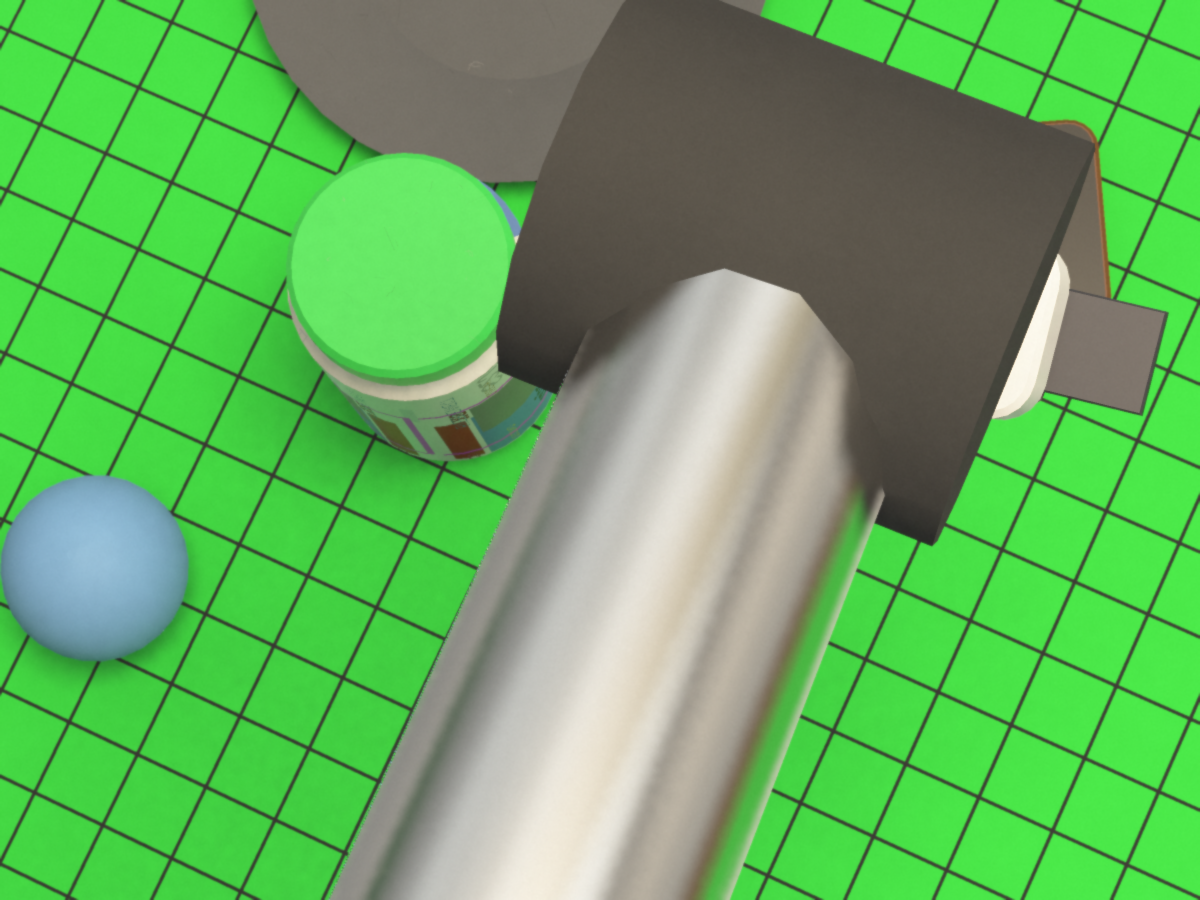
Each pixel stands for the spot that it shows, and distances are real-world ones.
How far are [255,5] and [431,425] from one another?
6.87 inches

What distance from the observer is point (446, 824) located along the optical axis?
418 mm

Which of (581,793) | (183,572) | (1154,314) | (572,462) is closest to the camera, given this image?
(581,793)

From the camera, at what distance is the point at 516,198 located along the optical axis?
100.5cm

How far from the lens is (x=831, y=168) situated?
460mm

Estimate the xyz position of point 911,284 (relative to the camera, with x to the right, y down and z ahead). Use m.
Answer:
(0.047, -0.025, 0.455)

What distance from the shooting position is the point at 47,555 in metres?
0.94

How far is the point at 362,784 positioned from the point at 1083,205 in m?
0.30

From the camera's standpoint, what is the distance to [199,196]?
101.4 centimetres

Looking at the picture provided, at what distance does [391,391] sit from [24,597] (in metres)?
0.14

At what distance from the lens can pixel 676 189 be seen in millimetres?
461

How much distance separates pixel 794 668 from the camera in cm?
44.5

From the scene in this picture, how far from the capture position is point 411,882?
41.5cm

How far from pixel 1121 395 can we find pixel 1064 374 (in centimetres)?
1.3

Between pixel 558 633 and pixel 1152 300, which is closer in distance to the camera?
pixel 558 633

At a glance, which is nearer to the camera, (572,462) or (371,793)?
(572,462)

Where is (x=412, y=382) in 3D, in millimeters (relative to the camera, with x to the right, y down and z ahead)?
(-54, -20, 877)

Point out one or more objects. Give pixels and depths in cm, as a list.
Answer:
- ball [94, 568]: 93.3 cm
